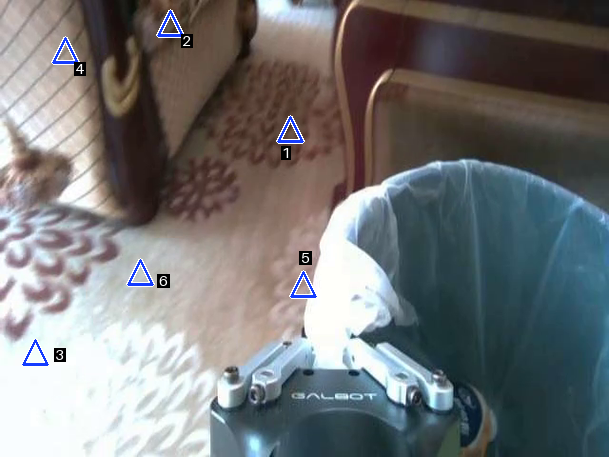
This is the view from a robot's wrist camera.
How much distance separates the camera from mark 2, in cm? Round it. That's 64 cm.
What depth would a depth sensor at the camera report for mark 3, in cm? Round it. It's 56 cm away.
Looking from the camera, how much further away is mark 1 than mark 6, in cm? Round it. It's 39 cm farther away.
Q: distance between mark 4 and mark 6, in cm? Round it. Roughly 34 cm.
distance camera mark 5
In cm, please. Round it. That's 70 cm.
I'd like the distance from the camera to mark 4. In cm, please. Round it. That's 55 cm.
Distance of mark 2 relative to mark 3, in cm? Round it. Around 54 cm.
